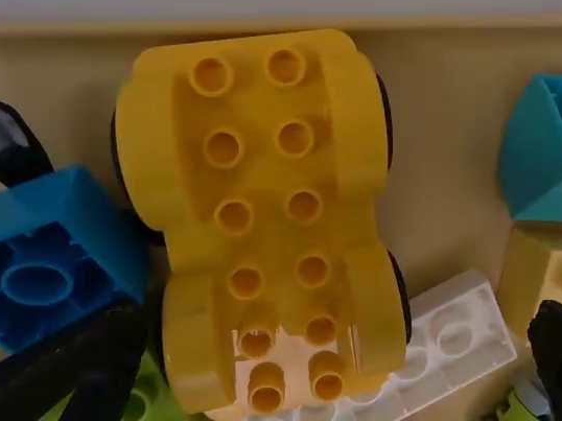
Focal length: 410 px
**Left of the end effector or right of it, where's the blue block seen at (x=91, y=233)?**
Relative to my fingers, the blue block seen at (x=91, y=233) is on my left.

**left or right to line up w/ the white block seen at (x=479, y=338)?**
To reach the white block seen at (x=479, y=338), the hand has to go right.

**The pale-yellow block seen at (x=544, y=260) sideways from the fingers: how far, in inches?**
To line the gripper up with the pale-yellow block seen at (x=544, y=260), it needs to move 2.5 inches to the right.

**0.4 inches forward along the gripper axis — would that still leave it short of the white block seen at (x=479, y=338)? (yes/no)**
Yes.

